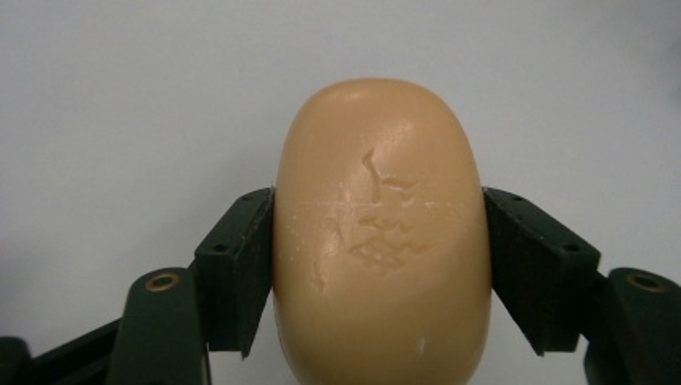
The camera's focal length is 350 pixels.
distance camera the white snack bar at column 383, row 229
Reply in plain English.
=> I can't tell, because I don't see any white snack bar.
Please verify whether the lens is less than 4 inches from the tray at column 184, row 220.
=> The camera can't see the tray from here.
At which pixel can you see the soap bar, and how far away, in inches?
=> column 381, row 233, 3.0 inches
